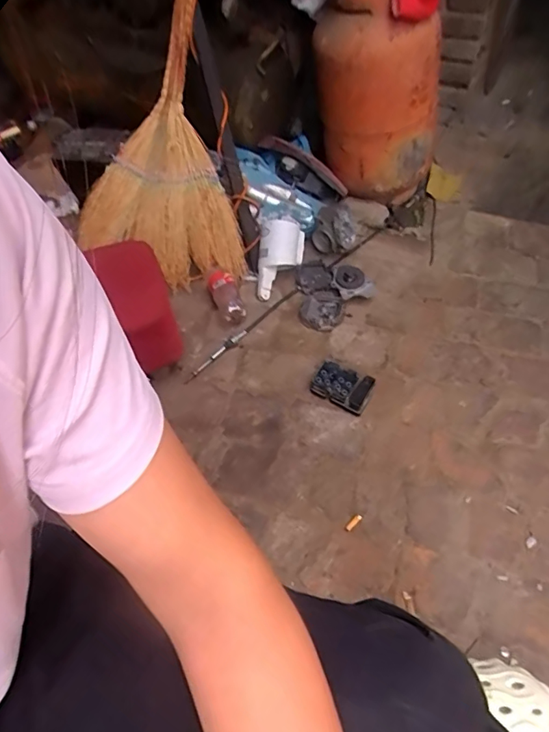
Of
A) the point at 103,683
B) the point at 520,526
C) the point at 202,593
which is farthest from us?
the point at 520,526

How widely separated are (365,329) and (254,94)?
0.69 m

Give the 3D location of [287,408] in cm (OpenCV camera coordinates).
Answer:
(2.9, 9.0, 103.5)

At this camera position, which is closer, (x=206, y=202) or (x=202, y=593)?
(x=202, y=593)

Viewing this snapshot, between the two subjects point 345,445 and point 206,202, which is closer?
point 345,445

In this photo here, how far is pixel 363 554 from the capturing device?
86.4 centimetres

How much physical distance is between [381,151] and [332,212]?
21.7 cm

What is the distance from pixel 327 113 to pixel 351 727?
1.34 metres

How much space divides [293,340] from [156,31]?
808 millimetres

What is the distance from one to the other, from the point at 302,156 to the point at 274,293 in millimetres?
396

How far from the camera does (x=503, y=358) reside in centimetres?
106.0

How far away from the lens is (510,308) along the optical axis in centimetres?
115.4

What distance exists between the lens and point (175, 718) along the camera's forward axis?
0.34m

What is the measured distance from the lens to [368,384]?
102.5 centimetres

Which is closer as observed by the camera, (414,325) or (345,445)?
(345,445)

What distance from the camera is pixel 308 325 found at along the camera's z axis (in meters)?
1.17

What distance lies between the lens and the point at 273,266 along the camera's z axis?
1.19m

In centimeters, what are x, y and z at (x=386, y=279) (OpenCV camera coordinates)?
(28.7, -22.1, 121.0)

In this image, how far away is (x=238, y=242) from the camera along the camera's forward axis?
4.056ft

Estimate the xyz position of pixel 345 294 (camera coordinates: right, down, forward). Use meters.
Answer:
(0.177, -0.178, 1.181)

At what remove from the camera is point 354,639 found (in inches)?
13.11

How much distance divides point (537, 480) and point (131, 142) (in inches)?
45.64

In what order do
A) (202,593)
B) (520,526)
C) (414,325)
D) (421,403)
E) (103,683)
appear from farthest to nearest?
1. (414,325)
2. (421,403)
3. (520,526)
4. (103,683)
5. (202,593)
